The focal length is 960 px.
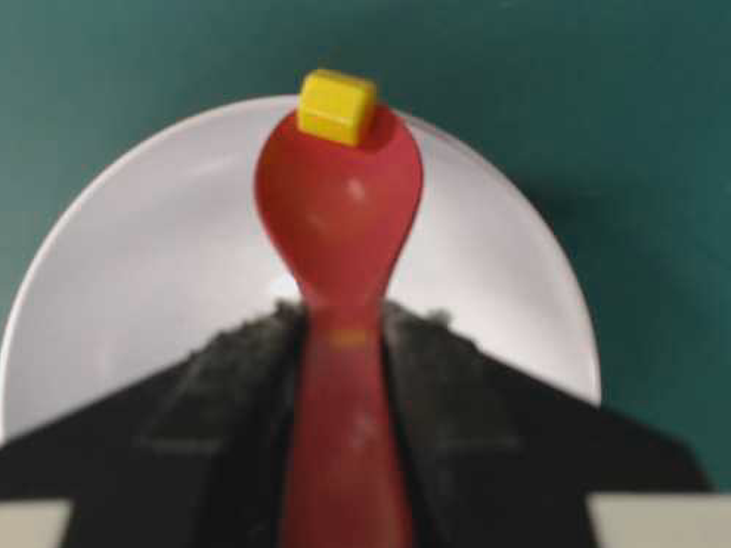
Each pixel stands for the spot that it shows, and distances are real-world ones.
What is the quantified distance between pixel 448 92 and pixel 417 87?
0.034 ft

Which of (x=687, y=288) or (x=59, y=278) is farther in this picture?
(x=687, y=288)

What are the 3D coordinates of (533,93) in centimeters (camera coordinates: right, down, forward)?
(5.5, -5.9, 31.5)

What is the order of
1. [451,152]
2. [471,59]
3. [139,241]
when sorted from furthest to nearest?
[471,59] → [139,241] → [451,152]

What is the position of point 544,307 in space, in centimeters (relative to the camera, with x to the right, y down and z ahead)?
(4.6, 0.9, 24.8)

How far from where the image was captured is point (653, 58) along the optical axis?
1.021ft

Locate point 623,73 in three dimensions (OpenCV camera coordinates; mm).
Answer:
(83, -65, 312)

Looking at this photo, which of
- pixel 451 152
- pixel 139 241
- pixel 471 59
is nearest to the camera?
pixel 451 152

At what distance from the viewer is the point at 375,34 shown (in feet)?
1.075

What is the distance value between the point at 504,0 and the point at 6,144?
180mm

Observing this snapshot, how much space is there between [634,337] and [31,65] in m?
0.228

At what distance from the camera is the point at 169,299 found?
289 millimetres

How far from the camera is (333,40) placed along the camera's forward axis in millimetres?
330

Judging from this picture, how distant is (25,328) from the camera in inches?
10.07

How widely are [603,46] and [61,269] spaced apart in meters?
0.184

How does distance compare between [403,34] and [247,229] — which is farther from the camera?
[403,34]

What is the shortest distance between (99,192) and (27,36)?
0.119 m

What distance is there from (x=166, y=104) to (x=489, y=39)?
113 mm

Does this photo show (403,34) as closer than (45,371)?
No

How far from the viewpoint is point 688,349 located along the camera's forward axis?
0.292m

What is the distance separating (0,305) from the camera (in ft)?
1.080

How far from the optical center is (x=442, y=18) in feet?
1.066

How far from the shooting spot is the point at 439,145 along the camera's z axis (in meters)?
0.247
